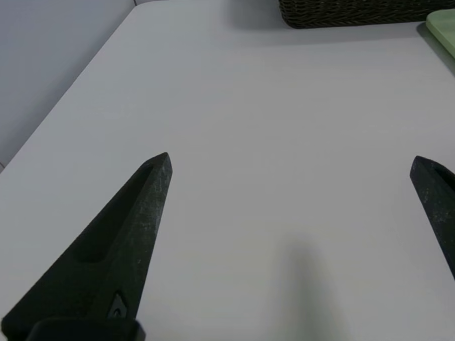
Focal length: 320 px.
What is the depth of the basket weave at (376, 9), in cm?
41.7
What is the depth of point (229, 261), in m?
0.20
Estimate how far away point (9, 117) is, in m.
0.29
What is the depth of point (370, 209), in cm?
21.5
